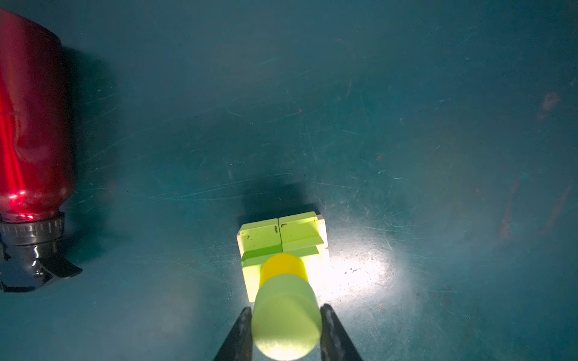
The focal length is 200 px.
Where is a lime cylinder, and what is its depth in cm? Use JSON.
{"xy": [286, 315], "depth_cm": 8.4}
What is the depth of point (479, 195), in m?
0.186
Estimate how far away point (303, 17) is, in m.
0.155
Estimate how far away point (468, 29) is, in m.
0.160
